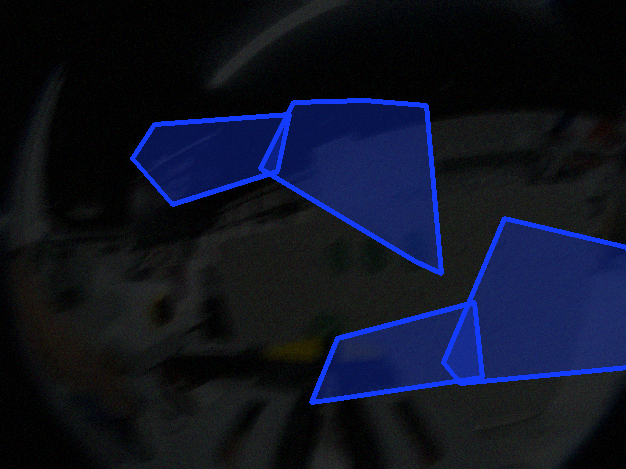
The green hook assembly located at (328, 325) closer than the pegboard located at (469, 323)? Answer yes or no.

yes

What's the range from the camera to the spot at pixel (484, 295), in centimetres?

18.1

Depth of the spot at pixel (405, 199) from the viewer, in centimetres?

248.1

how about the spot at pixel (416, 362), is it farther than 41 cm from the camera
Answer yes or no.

no

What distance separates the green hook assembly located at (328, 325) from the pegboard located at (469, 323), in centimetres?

18.9

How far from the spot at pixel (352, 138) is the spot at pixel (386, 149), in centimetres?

52.2

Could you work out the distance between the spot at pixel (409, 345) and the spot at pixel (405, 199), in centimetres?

251.4

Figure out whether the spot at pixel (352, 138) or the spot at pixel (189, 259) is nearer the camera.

spot at pixel (189, 259)

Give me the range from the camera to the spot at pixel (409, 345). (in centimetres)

23.1

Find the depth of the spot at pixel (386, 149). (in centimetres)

256.5

